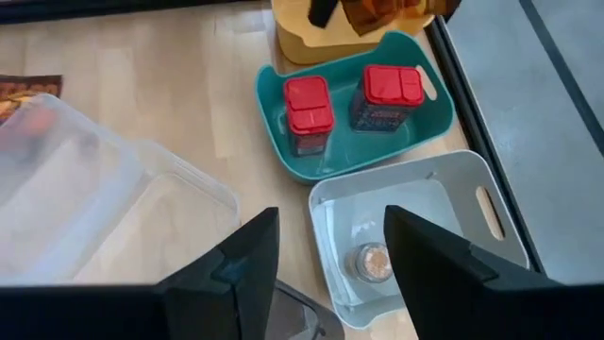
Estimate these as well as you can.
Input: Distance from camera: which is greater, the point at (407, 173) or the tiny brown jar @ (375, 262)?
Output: The point at (407, 173)
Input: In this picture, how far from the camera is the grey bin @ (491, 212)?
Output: 33.6 cm
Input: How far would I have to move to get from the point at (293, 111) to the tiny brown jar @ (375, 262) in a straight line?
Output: 17.4 cm
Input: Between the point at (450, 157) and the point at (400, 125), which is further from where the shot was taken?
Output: The point at (400, 125)
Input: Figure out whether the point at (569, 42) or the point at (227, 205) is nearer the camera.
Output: The point at (227, 205)
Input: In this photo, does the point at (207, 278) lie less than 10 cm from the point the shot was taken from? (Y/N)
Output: Y
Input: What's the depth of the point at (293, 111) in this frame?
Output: 32.4 cm
